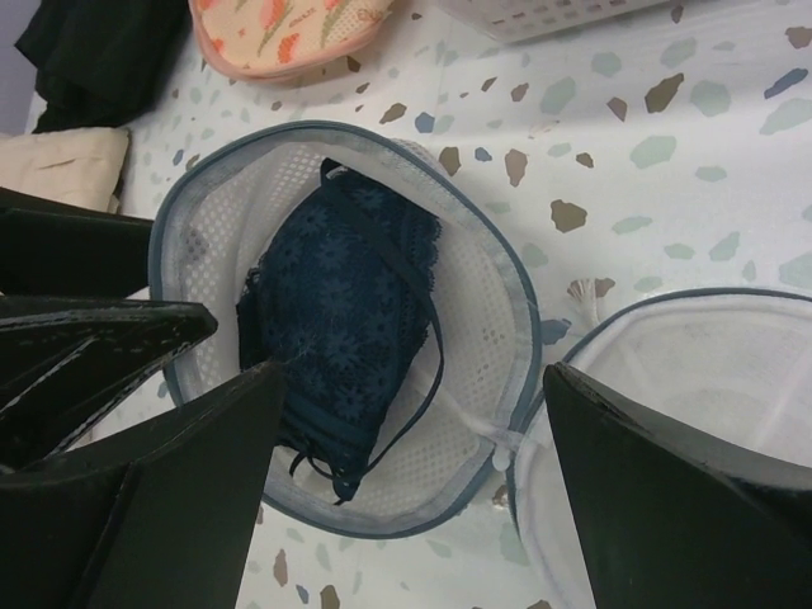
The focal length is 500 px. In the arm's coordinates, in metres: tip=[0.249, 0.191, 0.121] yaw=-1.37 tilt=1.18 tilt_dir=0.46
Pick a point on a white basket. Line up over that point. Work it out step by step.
White basket: at (505, 19)
Where the gripper would land: (521, 390)
Error right in the picture ≈ 0.011 m (as if seen from straight overhead; perspective puts the point's pixel left of the landing spot)
Error up in the picture ≈ 0.173 m
Picture right, in the arm's axes = (cos(yaw), sin(yaw)) = (cos(-1.37), sin(-1.37)) = (0.199, -0.980)
Picture up, in the arm's axes = (-sin(yaw), cos(yaw)) = (0.980, 0.199)
Move = error right × picture right + error up × picture up = 0.011 × (0.199, -0.980) + 0.173 × (0.980, 0.199) = (0.172, 0.024) m
Goal = tip + move = (0.249, 0.191) + (0.172, 0.024) = (0.421, 0.215) m
Distance to move = √(0.172² + 0.024²) = 0.174 m
Lined up before moving (within 0.02 m)? 0.174 ≥ 0.02, so no
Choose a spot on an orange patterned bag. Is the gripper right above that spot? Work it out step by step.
Orange patterned bag: at (249, 38)
Where the gripper would land: (521, 390)
Error right in the picture ≈ -0.170 m
Error up in the picture ≈ 0.244 m
Picture right, in the arm's axes = (cos(yaw), sin(yaw)) = (cos(-1.37), sin(-1.37)) = (0.199, -0.980)
Picture up, in the arm's axes = (-sin(yaw), cos(yaw)) = (0.980, 0.199)
Move = error right × picture right + error up × picture up = -0.170 × (0.199, -0.980) + 0.244 × (0.980, 0.199) = (0.205, 0.215) m
Goal = tip + move = (0.249, 0.191) + (0.205, 0.215) = (0.454, 0.406) m
Distance to move = √(0.205² + 0.215²) = 0.297 m
Lined up (within 0.02 m)? 0.297 ≥ 0.02, so no
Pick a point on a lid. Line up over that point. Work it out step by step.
Lid: at (717, 360)
Where the gripper would land: (521, 390)
Error right in the picture ≈ 0.077 m
Error up in the picture ≈ 0.010 m
Picture right, in the arm's axes = (cos(yaw), sin(yaw)) = (cos(-1.37), sin(-1.37)) = (0.199, -0.980)
Picture up, in the arm's axes = (-sin(yaw), cos(yaw)) = (0.980, 0.199)
Move = error right × picture right + error up × picture up = 0.077 × (0.199, -0.980) + 0.010 × (0.980, 0.199) = (0.025, -0.073) m
Goal = tip + move = (0.249, 0.191) + (0.025, -0.073) = (0.274, 0.118) m
Distance to move = √(0.025² + (-0.073)²) = 0.077 m
Lined up before moving (within 0.02 m)? 0.077 ≥ 0.02, so no
